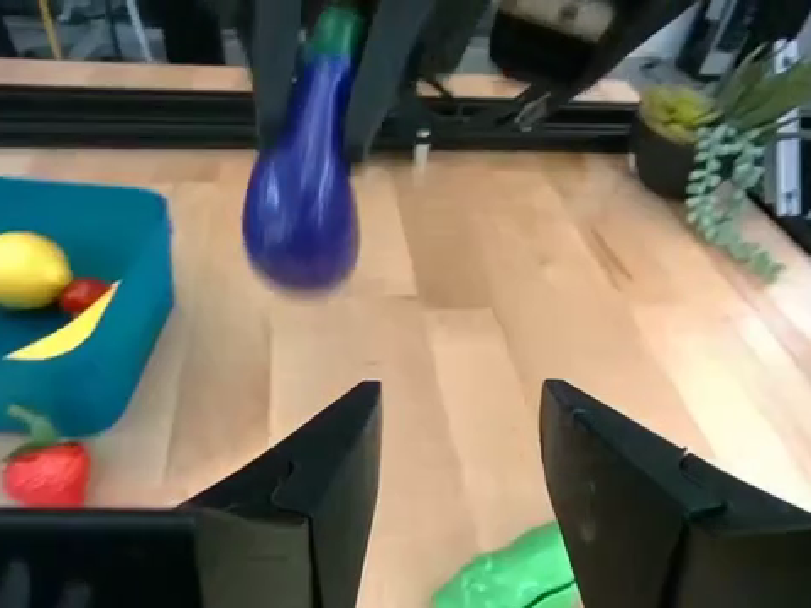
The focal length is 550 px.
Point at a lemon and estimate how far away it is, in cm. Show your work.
Location: (21, 269)
Edges: (7, 234), (31, 307)
Size in pixels = √((31 − 7)² + (307 − 234)²) = 77 px
Real size ≈ 4.1 cm
Depth = focal length × real size / size in pixels = 550 × 4.1 / 77 = 29.3 cm
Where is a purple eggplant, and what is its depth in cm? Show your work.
Location: (301, 233)
Edges: (299, 289), (303, 61)
Size in pixels = √((303 − 299)² + (289 − 61)²) = 228 px
Real size ≈ 5.3 cm
Depth = focal length × real size / size in pixels = 550 × 5.3 / 228 = 12.8 cm
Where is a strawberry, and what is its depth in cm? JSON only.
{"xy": [46, 470], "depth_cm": 22.0}
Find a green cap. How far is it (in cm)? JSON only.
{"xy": [335, 34], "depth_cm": 12.8}
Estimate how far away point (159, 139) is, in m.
0.451
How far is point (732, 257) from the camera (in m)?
0.424
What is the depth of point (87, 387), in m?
0.237
